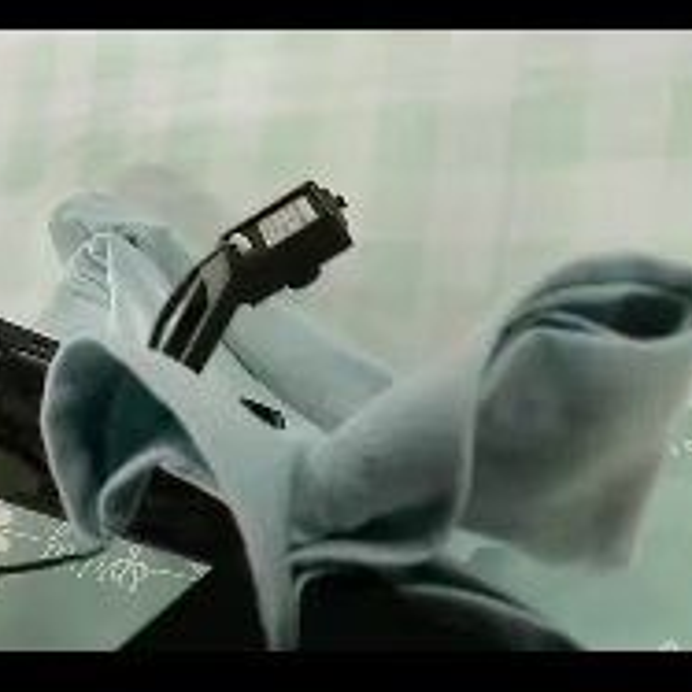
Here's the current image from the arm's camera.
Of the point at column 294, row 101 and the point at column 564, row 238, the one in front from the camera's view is the point at column 564, row 238.
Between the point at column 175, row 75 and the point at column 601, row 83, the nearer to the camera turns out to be the point at column 601, row 83.
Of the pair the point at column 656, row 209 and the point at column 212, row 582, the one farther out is the point at column 656, row 209.
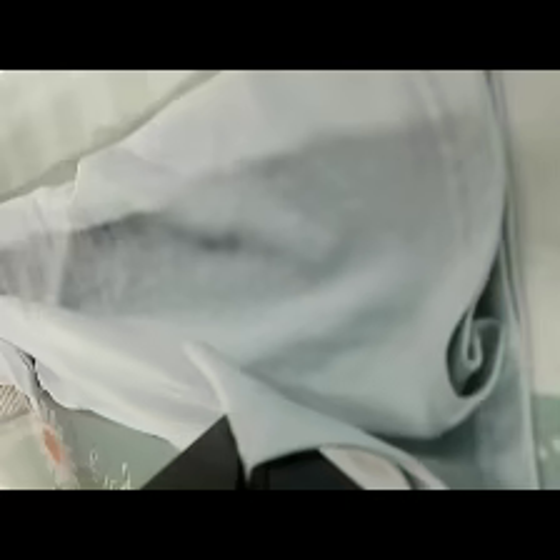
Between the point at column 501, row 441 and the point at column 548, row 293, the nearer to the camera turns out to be the point at column 548, row 293.
